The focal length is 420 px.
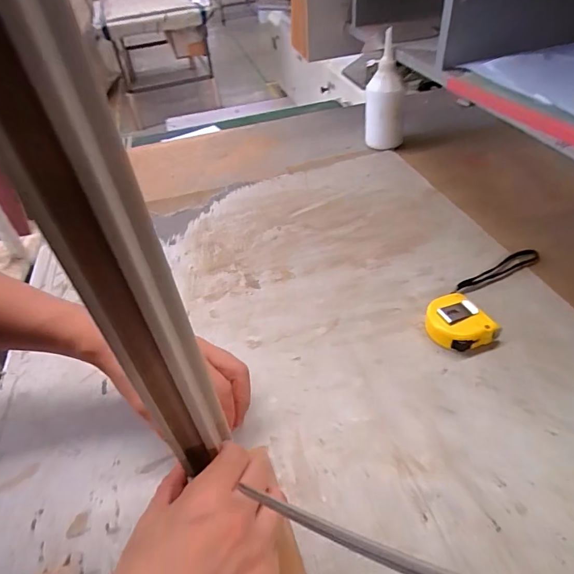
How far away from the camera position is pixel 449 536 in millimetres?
324

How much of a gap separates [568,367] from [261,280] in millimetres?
345

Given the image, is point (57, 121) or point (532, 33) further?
point (532, 33)

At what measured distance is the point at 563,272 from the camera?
1.721 feet

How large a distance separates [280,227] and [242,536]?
449 mm

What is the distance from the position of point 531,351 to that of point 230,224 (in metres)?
0.430

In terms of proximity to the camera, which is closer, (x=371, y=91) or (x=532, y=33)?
(x=532, y=33)

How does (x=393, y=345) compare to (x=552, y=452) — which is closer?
(x=552, y=452)

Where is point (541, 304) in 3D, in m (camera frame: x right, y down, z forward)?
(0.290, 0.019, 0.477)

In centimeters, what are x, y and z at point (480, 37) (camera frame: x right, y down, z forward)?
(30.1, -38.8, 62.5)

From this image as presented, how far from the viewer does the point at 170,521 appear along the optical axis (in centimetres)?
24.0

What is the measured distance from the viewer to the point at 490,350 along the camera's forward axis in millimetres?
435

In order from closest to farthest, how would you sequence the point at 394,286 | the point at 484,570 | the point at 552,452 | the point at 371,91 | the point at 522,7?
the point at 484,570
the point at 552,452
the point at 394,286
the point at 522,7
the point at 371,91

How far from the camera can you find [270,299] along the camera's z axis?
0.517m

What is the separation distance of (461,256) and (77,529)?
496 millimetres

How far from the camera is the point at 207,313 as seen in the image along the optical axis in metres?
0.504

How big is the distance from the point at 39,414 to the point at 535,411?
0.479 m

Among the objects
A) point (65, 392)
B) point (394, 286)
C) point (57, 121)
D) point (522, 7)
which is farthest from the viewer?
point (522, 7)

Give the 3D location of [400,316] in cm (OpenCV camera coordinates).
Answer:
(13.1, 3.3, 47.9)

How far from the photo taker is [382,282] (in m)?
0.522

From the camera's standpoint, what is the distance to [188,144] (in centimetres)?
92.0

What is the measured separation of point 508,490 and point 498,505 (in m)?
0.015

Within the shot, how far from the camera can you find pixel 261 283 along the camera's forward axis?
53.5 centimetres
